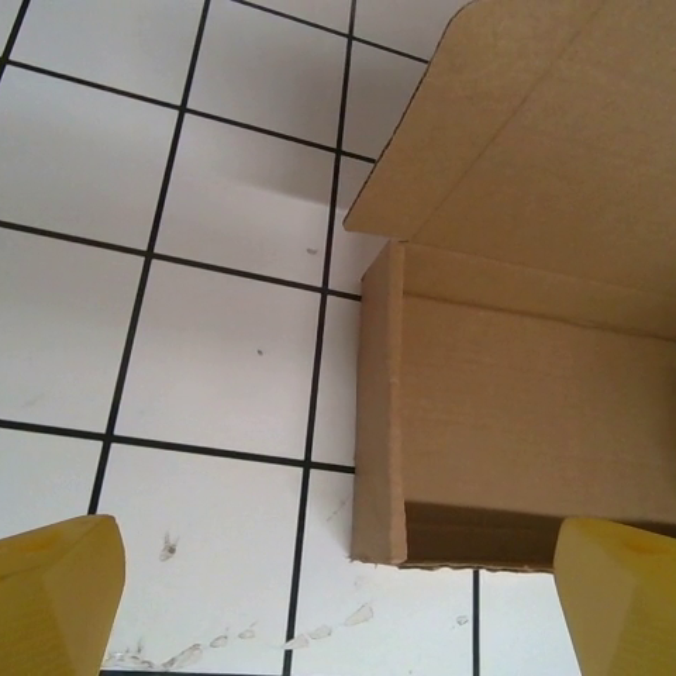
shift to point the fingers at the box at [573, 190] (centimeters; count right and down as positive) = [9.8, -2.6]
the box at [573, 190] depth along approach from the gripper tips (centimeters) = 16.4
